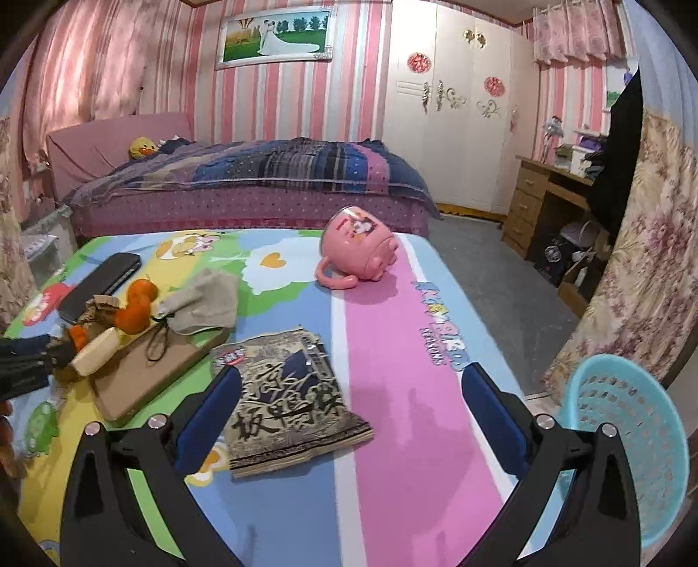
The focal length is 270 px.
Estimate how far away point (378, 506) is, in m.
0.120
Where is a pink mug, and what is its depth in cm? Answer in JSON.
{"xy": [357, 243], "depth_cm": 29.0}
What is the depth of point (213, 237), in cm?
37.7
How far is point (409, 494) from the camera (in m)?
0.126
